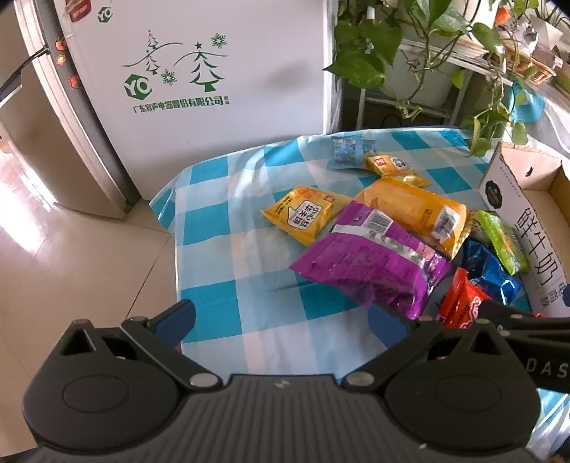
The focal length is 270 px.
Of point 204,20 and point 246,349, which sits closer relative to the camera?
point 246,349

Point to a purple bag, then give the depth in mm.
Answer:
(374, 264), 178 mm

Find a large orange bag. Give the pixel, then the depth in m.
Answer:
(413, 210), 0.222 m

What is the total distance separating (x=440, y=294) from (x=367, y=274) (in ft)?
0.356

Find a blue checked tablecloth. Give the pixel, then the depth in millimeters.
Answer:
(228, 256), 266 millimeters

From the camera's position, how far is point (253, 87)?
0.355 metres

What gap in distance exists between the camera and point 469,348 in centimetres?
6.2

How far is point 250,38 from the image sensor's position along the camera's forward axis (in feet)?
0.939

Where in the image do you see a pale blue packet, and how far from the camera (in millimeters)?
(347, 153), 342 millimeters

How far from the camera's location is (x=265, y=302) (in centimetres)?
23.3

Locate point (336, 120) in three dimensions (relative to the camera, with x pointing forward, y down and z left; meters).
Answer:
(0.526, -0.256, -0.118)

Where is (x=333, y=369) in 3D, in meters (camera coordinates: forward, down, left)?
(0.194, 0.105, -0.041)

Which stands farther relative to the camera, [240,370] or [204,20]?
[204,20]

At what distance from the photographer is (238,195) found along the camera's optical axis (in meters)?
0.323

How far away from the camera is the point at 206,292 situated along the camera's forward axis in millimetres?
243

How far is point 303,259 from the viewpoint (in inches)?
8.15

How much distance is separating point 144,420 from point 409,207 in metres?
0.246

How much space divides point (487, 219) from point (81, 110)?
77.5 centimetres

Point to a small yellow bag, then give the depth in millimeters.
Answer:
(392, 166), 316 millimeters

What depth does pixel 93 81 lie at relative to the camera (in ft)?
1.249

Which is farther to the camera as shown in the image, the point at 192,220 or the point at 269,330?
the point at 192,220

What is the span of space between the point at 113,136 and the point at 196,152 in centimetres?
24.8
